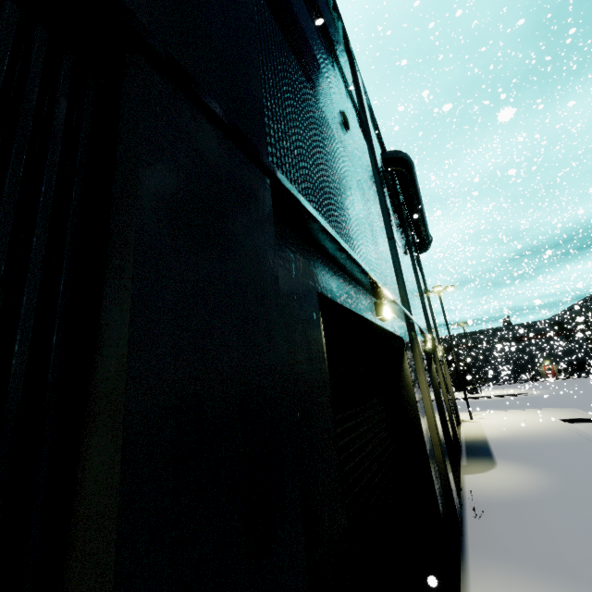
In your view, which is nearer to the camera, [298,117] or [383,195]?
[298,117]

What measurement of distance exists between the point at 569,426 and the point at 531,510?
39.0 feet

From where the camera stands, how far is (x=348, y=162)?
19.6ft

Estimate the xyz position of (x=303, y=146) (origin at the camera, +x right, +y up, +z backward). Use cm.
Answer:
(9, 178, -352)

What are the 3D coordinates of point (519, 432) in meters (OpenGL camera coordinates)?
(11.86, -7.25, -15.72)

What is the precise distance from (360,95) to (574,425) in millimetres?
21012

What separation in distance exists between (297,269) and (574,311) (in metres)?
102

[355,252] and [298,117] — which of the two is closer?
[298,117]

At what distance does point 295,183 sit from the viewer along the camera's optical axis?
2977mm

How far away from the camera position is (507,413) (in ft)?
73.4

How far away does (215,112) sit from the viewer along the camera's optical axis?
146 centimetres

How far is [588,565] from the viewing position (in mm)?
5207

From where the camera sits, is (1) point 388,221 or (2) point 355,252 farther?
(1) point 388,221

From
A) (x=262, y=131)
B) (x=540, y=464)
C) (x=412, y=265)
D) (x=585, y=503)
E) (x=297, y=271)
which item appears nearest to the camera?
(x=262, y=131)

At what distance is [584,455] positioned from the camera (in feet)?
36.0

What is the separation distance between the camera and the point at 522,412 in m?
22.0

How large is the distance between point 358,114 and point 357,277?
8788 mm

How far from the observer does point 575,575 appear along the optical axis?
5000 millimetres

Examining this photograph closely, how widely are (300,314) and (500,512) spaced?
8.89 metres

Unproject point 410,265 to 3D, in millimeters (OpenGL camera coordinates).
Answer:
(5744, 1512, -14883)

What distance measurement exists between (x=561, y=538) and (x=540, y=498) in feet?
7.39

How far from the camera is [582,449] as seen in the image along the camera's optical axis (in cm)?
1175

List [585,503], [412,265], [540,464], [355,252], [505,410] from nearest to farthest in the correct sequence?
[355,252], [585,503], [540,464], [412,265], [505,410]
